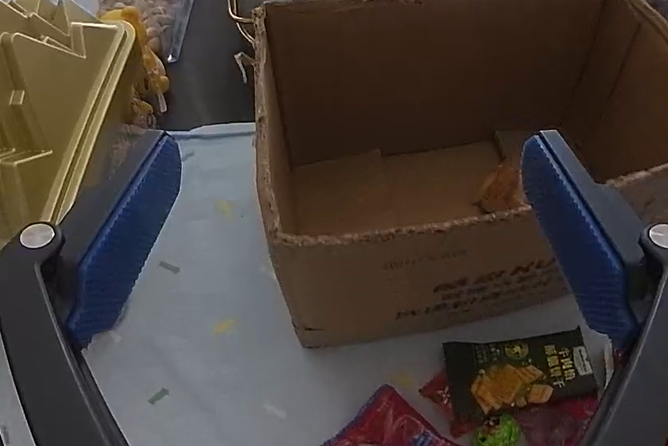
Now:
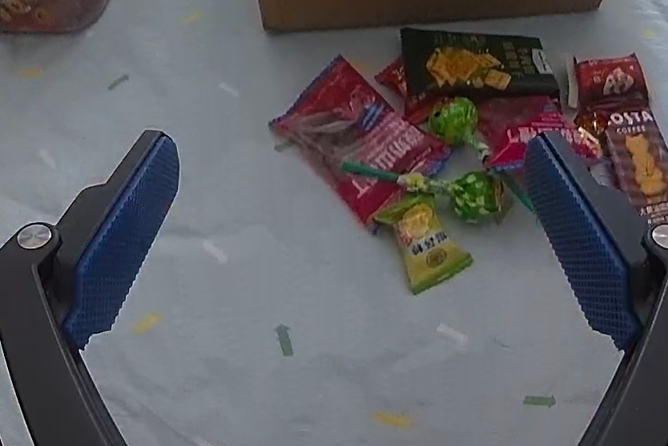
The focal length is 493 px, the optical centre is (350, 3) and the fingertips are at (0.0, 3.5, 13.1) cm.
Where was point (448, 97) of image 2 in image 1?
[492, 419]
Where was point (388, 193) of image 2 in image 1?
out of view
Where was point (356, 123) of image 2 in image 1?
out of view
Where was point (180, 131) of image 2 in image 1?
out of view
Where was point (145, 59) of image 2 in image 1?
[182, 372]
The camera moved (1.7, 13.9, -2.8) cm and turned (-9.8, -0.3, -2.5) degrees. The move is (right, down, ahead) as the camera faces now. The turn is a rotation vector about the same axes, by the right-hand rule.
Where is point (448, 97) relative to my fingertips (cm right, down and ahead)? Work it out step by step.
In image 1: (492, 419)
Lens distortion: too large to triangulate
Estimated depth ≈ 24.9 cm
Right of the camera ≈ 5.1 cm
Down from the camera ≈ 4.9 cm
Offset = (right, down, depth) - fingertips = (5.1, 4.9, 24.9) - (0.0, 3.5, 13.1) = (5.1, 1.4, 11.8) cm
Between the fingers? no
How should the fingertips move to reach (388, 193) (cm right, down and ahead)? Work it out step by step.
In image 1: out of view, so can't triangulate
Estimated depth ≈ 21.5 cm
Right of the camera ≈ 1.8 cm
Down from the camera ≈ 8.8 cm
Offset = (right, down, depth) - fingertips = (1.8, 8.8, 21.5) - (0.0, 3.5, 13.1) = (1.8, 5.3, 8.4) cm
Between the fingers? no
